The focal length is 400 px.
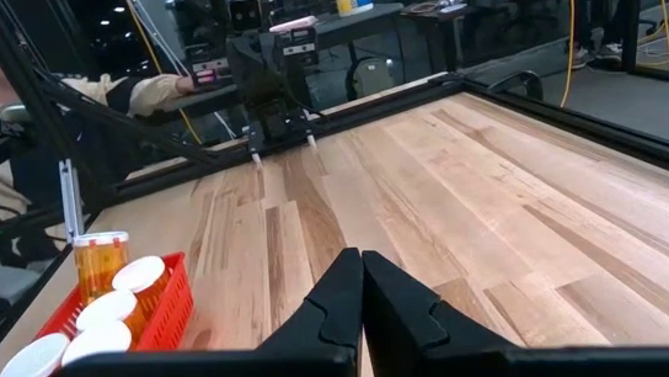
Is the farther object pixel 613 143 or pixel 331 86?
pixel 331 86

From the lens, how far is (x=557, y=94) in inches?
123.70

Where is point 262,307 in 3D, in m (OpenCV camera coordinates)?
(-0.068, 0.111, 0.370)

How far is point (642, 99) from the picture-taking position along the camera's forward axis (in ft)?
8.88

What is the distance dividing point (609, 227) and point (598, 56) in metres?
3.90

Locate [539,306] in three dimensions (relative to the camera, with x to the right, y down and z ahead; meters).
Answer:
(0.149, 0.086, 0.290)

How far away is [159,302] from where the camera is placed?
33.3cm

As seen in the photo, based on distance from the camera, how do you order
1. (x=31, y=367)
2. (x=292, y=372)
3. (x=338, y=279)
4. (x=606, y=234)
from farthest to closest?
(x=606, y=234) → (x=31, y=367) → (x=338, y=279) → (x=292, y=372)

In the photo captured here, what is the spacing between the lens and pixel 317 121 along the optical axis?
0.81 m

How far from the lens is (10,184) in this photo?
782 mm

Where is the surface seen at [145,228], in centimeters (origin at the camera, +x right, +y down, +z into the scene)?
(-29.3, 6.2, 60.8)

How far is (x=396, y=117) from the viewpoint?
0.75 m

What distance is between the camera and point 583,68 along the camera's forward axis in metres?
3.49

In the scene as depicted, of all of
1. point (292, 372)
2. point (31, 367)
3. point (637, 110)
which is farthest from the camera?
point (637, 110)

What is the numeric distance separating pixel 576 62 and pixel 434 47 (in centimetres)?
154.8

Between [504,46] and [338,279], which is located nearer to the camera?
[338,279]

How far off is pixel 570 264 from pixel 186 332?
0.34 meters

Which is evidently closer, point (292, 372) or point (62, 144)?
point (292, 372)

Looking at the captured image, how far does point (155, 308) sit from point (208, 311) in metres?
0.07

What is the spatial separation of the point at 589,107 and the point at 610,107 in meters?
0.12

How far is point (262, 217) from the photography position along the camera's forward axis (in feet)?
1.76

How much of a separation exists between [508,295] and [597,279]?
0.212ft

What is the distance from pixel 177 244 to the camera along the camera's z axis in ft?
1.73
